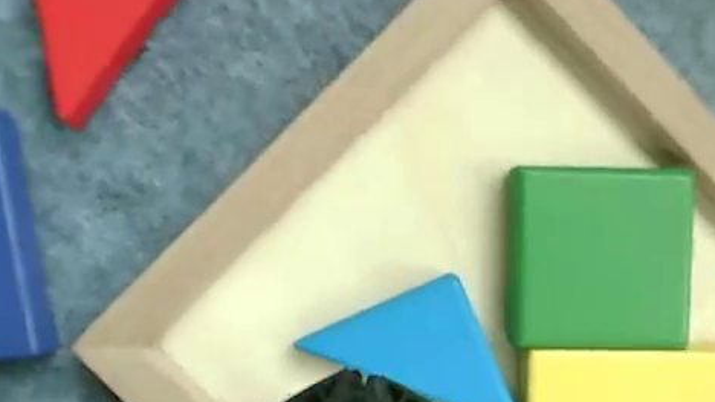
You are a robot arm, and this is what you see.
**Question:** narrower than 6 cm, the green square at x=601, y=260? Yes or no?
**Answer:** yes

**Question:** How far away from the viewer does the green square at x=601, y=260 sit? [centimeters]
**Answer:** 13.4 cm

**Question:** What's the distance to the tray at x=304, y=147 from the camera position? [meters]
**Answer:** 0.131 m

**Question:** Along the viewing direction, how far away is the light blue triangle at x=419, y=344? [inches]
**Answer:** 5.3 in

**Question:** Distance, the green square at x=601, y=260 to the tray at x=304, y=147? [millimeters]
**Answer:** 61 mm

